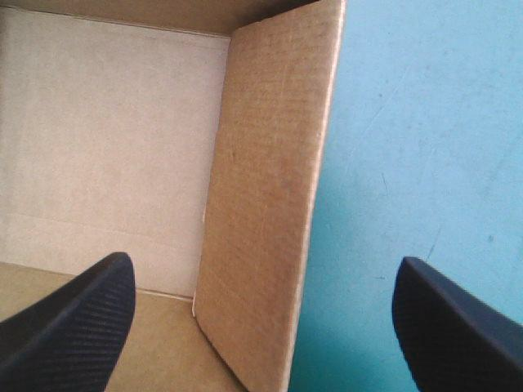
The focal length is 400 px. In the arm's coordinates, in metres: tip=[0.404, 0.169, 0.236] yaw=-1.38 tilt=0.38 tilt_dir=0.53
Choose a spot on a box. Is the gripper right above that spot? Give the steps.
Box: pixel (117, 100)
Going straight down, the gripper lands at: (290, 225)
Offset right in the picture: about -0.118 m
Offset up in the picture: about 0.083 m
Picture right, in the arm's axes = (cos(yaw), sin(yaw)) = (cos(-1.38), sin(-1.38)) = (0.190, -0.982)
Picture up, in the arm's axes = (-sin(yaw), cos(yaw)) = (0.982, 0.190)
Move = offset right * picture right + offset up * picture up = -0.118 * (0.190, -0.982) + 0.083 * (0.982, 0.190) = (0.059, 0.132) m
New position = tip + move = (0.404, 0.169) + (0.059, 0.132) = (0.463, 0.301) m
Length of the move = sqrt(0.059^2 + 0.132^2) = 0.145 m
Lined up (within 0.02 m)? 0.145 >= 0.02, so no
